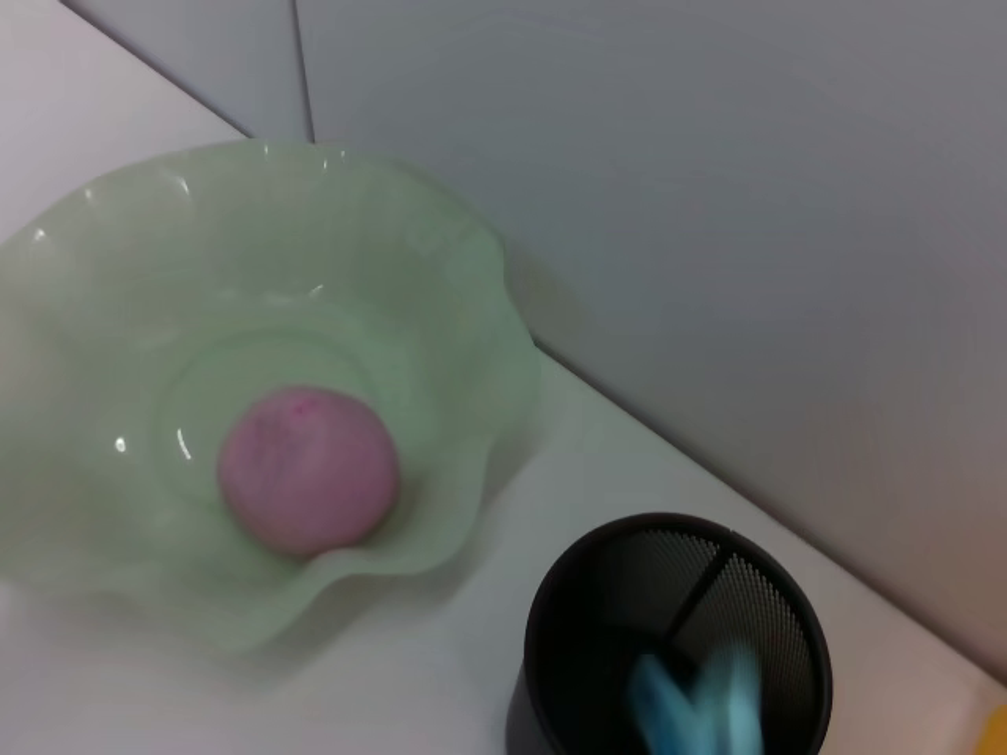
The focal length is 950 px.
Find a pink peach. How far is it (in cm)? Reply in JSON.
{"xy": [307, 469], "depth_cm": 34.0}
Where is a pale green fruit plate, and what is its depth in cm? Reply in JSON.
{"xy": [95, 252], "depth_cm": 39.2}
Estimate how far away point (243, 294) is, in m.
0.43
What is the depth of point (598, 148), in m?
0.33
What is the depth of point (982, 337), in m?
0.27
